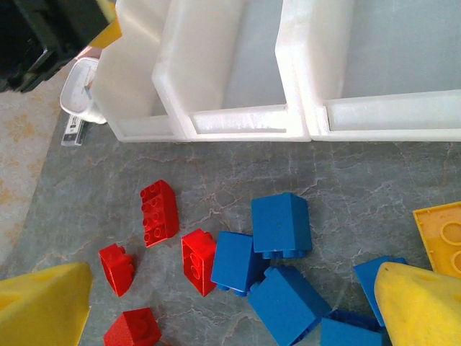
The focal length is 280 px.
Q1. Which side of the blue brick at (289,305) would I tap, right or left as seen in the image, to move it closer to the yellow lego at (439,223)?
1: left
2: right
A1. 1

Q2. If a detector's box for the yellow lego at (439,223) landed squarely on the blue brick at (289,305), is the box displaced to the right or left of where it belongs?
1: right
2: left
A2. 2

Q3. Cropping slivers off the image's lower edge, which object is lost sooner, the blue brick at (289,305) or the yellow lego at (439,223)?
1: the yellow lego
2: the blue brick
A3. 2

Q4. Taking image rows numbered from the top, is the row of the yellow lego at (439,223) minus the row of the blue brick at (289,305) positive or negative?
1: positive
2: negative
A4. 2

